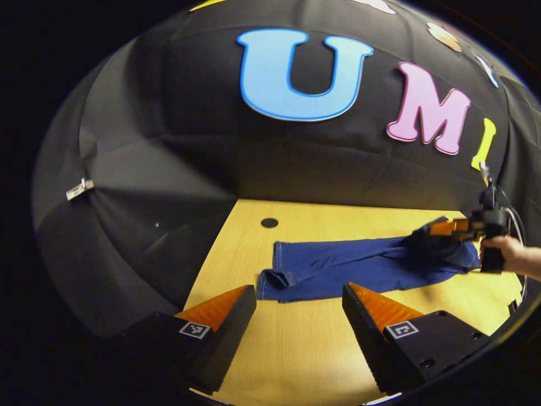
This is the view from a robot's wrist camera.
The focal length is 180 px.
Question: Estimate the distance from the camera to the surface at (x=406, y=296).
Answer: 242 millimetres

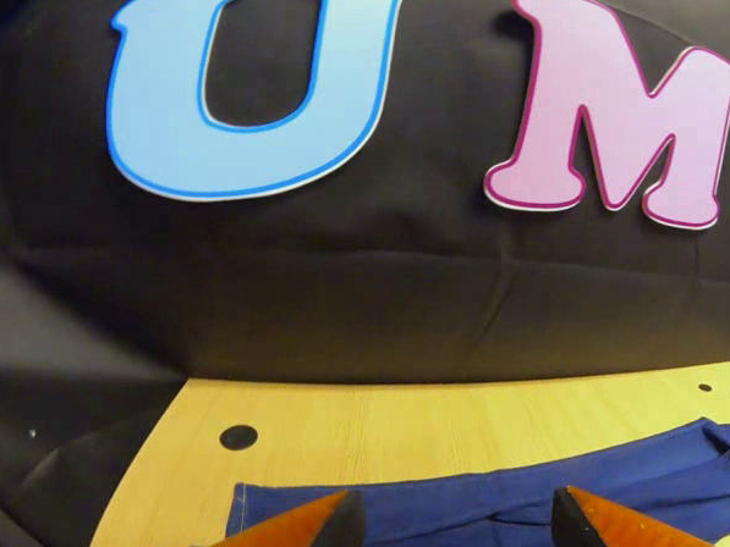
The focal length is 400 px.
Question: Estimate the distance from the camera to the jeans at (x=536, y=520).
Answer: 276 millimetres

